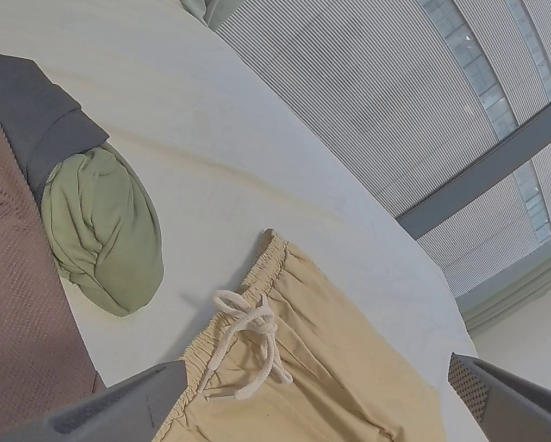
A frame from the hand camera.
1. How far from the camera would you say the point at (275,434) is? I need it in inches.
Looks like 8in.
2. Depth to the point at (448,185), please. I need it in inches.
The point at (448,185) sits about 50in away.
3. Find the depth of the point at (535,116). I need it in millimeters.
It's 1013mm away.
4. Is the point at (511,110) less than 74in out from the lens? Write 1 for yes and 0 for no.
1
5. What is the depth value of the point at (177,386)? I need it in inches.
3in.
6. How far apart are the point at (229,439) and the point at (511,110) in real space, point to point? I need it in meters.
Straight line: 1.62m.
